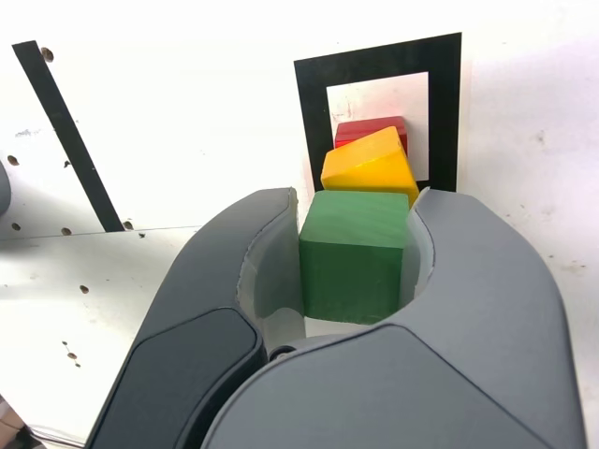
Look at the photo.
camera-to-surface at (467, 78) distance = 0.214 metres
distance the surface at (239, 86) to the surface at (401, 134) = 0.110 metres
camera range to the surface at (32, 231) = 0.331 metres
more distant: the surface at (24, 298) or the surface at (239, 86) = the surface at (24, 298)
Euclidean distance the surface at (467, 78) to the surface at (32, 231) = 0.374 metres
